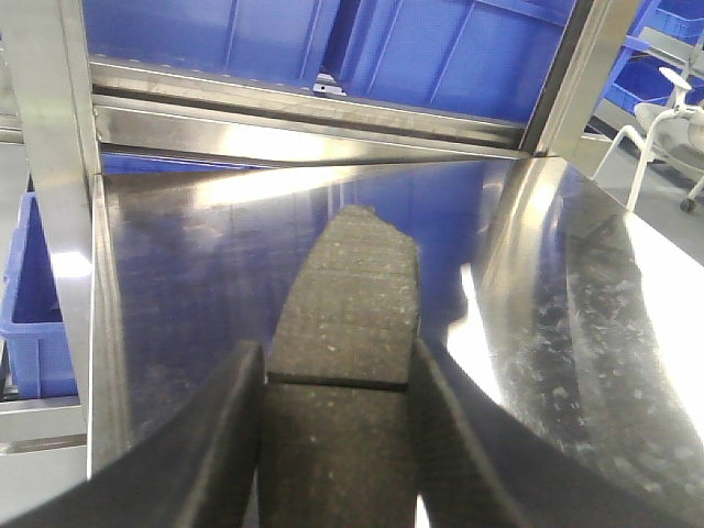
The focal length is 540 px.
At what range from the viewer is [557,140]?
0.768 m

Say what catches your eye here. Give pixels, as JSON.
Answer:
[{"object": "white chair", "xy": [671, 122]}]

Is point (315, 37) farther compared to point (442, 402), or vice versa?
point (315, 37)

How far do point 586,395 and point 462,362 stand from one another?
97mm

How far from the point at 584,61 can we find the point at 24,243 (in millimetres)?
859

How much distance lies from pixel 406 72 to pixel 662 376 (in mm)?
475

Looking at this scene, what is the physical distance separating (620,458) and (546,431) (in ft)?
0.170

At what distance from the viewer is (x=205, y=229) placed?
0.519 m

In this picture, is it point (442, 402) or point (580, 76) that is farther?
point (580, 76)

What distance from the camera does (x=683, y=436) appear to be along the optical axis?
40.3 cm

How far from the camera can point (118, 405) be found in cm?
35.4

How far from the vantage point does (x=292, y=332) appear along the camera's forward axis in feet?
0.387

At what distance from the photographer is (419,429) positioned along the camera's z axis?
99 millimetres

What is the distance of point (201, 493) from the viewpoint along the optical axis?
0.210 ft

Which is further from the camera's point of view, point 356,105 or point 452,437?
point 356,105

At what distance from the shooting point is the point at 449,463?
0.266ft

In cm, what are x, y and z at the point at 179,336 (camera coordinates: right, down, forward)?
(-11.8, 7.2, 40.7)

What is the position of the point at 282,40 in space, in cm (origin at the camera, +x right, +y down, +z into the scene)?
(-7.2, -25.6, 69.7)
